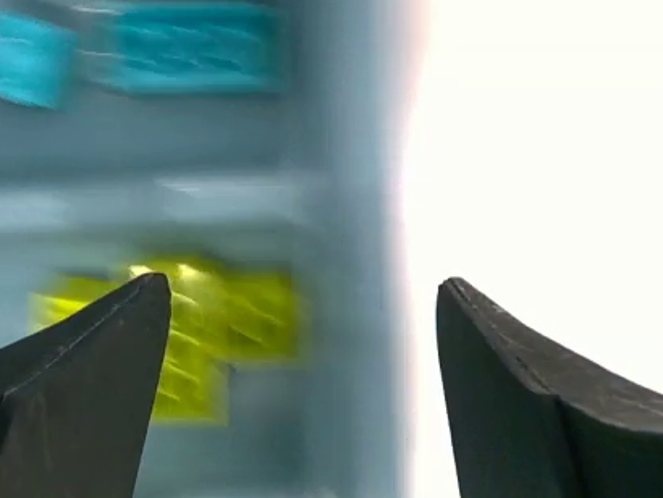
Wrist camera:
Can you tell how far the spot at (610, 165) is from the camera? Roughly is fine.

Approximately 29 centimetres

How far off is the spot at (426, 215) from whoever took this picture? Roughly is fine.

Approximately 29 centimetres

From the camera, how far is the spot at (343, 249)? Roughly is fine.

Approximately 29 centimetres

